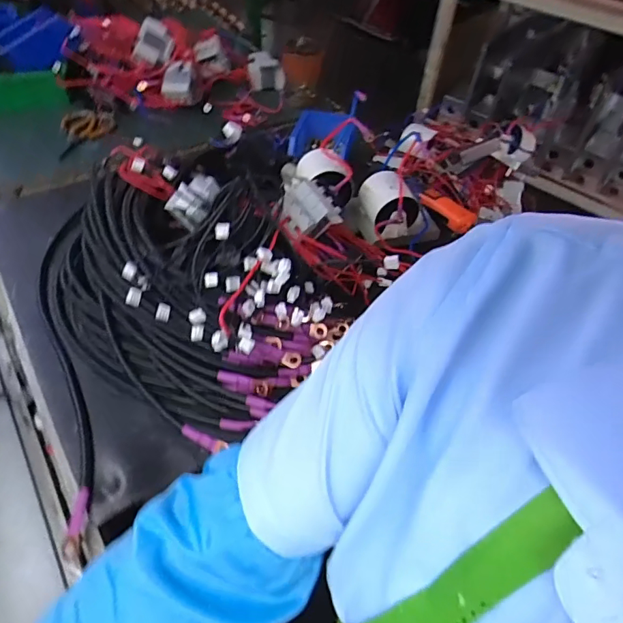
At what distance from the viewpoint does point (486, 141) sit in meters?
1.006

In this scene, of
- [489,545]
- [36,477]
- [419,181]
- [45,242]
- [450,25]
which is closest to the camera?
[489,545]

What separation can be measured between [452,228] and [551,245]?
639 millimetres

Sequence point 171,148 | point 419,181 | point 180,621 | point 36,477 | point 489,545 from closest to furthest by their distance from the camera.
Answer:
point 489,545 < point 180,621 < point 36,477 < point 171,148 < point 419,181

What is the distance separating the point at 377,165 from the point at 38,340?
0.651 m

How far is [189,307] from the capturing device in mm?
604

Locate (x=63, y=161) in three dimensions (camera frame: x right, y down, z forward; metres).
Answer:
(-0.464, -0.281, 0.911)

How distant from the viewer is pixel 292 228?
2.108 feet

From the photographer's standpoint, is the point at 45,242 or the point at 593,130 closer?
the point at 45,242

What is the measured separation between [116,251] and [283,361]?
274mm

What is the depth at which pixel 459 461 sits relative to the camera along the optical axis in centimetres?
21.4

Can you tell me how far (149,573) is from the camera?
0.292 m

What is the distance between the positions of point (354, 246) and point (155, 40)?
2.253 ft

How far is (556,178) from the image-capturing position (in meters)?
1.596

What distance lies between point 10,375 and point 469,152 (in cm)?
90.0

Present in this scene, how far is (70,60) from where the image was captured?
1.029 m

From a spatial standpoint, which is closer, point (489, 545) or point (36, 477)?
point (489, 545)

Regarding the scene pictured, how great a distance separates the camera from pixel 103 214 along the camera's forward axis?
691 millimetres

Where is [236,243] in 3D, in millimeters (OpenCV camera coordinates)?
(-104, -94, 673)

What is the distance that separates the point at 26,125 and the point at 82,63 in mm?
184

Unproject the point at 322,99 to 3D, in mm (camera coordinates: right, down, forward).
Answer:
(28, -519, 1197)

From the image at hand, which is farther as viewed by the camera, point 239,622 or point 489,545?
point 239,622

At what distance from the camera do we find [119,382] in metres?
0.586
